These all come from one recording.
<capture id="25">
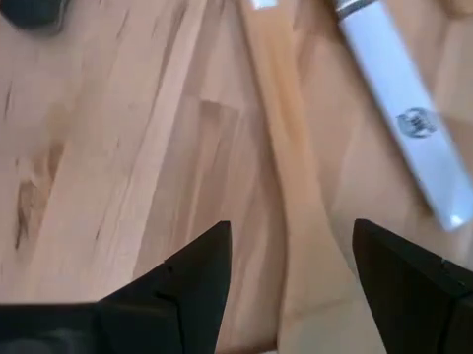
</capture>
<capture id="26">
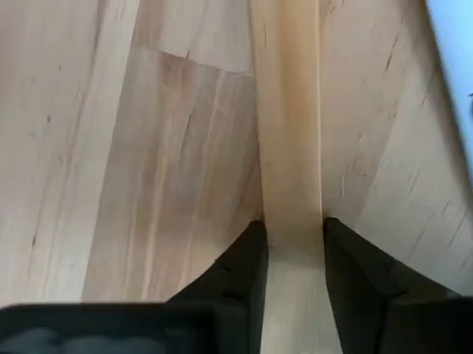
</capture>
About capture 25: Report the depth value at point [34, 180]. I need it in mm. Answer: Close to 157 mm.
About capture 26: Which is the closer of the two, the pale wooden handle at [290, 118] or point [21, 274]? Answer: The pale wooden handle at [290, 118] sits closer.
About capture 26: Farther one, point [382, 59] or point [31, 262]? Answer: I'd go with point [31, 262].
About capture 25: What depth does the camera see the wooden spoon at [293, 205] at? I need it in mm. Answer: The wooden spoon at [293, 205] sits about 162 mm away.
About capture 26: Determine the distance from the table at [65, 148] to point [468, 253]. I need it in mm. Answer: roughly 139 mm
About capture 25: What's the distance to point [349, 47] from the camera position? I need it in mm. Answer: Point [349, 47] sits about 164 mm away.
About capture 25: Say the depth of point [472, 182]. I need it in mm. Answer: Depth: 172 mm.
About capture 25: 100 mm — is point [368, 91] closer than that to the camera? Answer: no
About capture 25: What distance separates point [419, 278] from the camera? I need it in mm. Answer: I'd say 64 mm.
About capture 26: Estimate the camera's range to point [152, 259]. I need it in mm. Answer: Roughly 112 mm.
